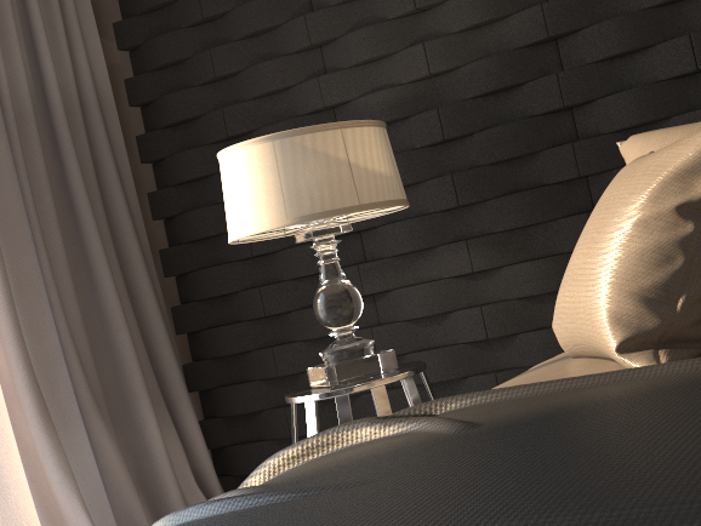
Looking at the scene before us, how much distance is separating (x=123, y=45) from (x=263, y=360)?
1.19 metres

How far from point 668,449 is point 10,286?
2708 mm

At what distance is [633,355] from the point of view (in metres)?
1.60

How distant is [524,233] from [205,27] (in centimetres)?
135

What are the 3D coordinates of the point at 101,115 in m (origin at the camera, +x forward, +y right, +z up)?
(3.83, -0.83, 0.50)

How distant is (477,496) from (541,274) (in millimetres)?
1987

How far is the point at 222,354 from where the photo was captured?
3.73m

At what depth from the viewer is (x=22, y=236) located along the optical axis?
3.43m

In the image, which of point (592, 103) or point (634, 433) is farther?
point (592, 103)

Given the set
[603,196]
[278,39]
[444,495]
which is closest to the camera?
[444,495]

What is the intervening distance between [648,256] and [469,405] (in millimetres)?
369

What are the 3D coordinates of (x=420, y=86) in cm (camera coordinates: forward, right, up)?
(319, 20, 53)

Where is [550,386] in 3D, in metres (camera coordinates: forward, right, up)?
(1.52, 0.28, -0.18)

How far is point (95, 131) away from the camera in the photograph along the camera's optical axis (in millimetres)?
3822

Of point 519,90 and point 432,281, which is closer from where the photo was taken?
point 519,90

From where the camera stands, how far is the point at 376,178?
105 inches

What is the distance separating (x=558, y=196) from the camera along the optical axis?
9.70ft

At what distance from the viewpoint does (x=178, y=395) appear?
3758mm

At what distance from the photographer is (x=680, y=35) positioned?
106 inches

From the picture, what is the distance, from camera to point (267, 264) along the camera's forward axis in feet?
11.9

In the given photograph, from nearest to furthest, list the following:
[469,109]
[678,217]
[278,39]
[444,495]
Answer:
[444,495]
[678,217]
[469,109]
[278,39]

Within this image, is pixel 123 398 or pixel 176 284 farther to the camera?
pixel 176 284

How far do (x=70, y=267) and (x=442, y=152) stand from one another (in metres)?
1.29
